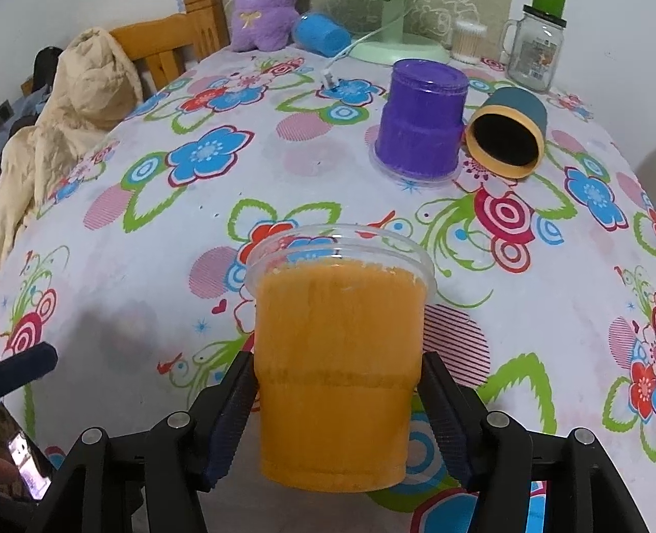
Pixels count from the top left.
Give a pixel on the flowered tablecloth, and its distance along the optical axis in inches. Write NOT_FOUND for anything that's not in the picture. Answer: (136,255), 7.8 in
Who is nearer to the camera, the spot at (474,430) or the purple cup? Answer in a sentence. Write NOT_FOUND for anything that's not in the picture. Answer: Comparing how far the spot at (474,430) and the purple cup are from the camera, the nearer is the spot at (474,430).
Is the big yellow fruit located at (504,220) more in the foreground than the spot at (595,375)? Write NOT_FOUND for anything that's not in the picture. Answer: NOT_FOUND
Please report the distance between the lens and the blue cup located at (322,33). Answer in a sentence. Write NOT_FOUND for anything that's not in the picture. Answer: The distance between the lens and the blue cup located at (322,33) is 14.9 in.
